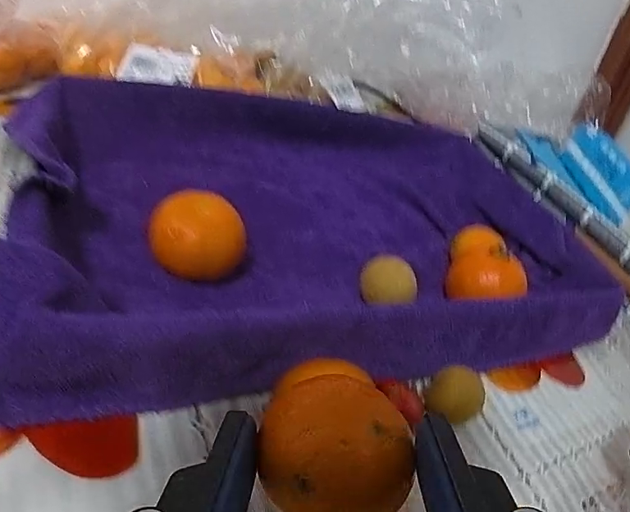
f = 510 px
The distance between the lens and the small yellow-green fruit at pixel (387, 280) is 0.23 m.
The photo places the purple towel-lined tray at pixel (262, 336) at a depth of 0.16 m.
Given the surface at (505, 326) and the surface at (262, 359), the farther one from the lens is the surface at (505, 326).
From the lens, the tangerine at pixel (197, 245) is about 0.20 m away.
